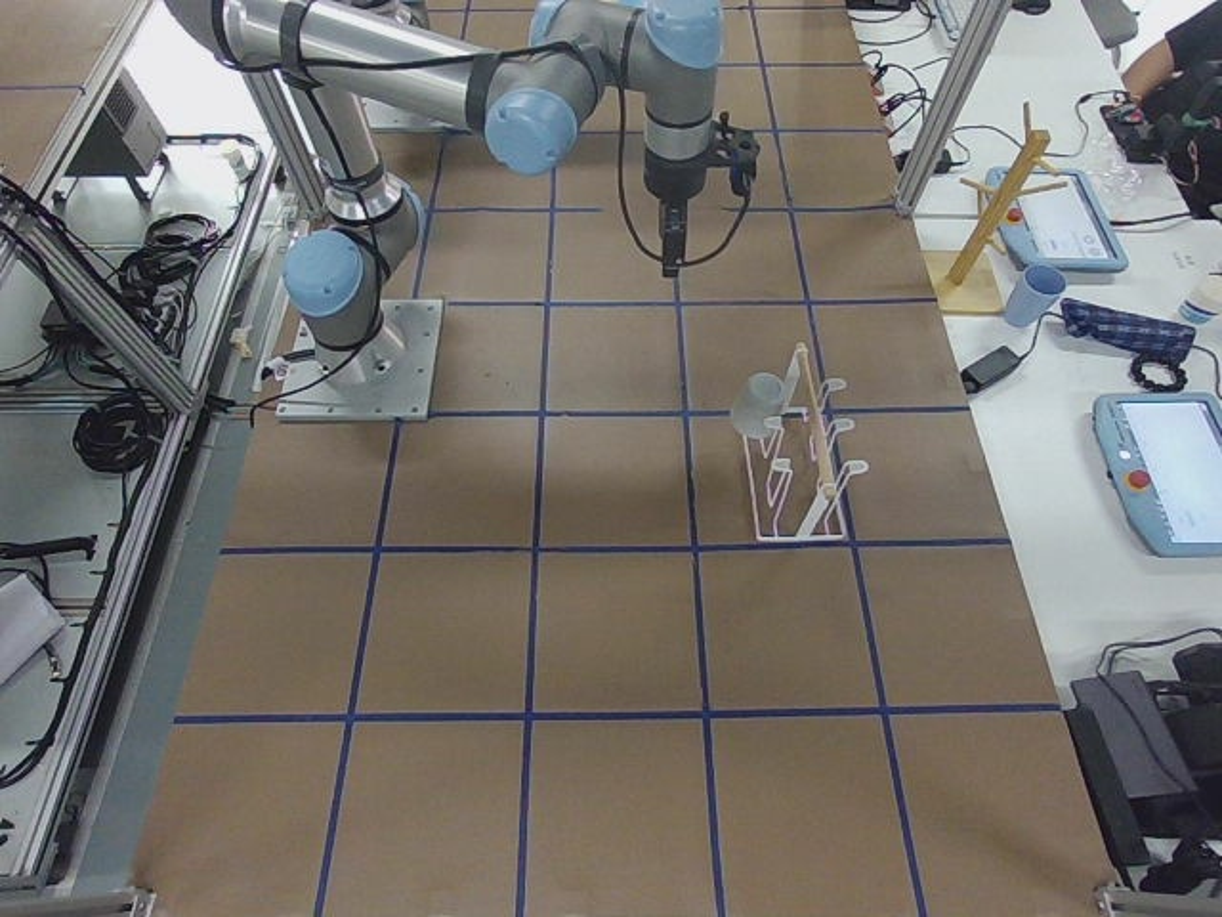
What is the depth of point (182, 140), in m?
2.48
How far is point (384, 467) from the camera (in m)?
1.14
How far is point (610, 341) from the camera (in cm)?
125.4
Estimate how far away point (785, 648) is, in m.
0.98
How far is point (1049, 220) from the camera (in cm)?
144.6
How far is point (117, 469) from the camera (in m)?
1.87
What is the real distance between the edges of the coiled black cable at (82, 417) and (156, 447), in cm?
23.2
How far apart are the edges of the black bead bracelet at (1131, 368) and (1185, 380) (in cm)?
9.5
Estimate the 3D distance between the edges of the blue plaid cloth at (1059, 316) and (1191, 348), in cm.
23.4
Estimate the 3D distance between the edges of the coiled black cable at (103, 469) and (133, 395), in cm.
21.3
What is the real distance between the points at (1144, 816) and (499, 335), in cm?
115.9
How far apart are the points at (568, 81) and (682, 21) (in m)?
0.12
